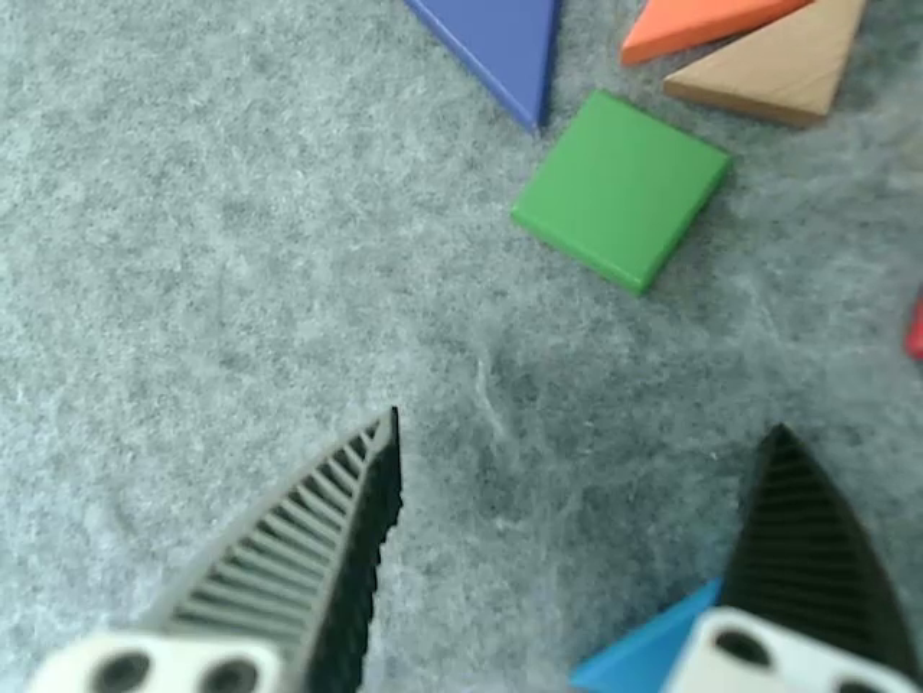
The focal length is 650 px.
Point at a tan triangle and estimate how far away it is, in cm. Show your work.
Position in the image: (780, 72)
Edge pixels: (758, 31), (806, 125)
Size in pixels = sqrt((806 - 758)^2 + (125 - 31)^2) = 106 px
Real size: about 2.3 cm
Depth = focal length * real size / size in pixels = 650 * 2.3 / 106 = 14.1 cm
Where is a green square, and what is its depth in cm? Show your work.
Position in the image: (616, 194)
Edge pixels: (574, 255), (662, 123)
Size in pixels = sqrt((662 - 574)^2 + (255 - 123)^2) = 159 px
Real size: about 3.5 cm
Depth = focal length * real size / size in pixels = 650 * 3.5 / 159 = 14.3 cm
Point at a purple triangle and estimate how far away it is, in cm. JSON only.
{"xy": [501, 36], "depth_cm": 15.7}
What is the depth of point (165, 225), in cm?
18.4
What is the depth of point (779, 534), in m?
0.082
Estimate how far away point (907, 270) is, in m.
0.135
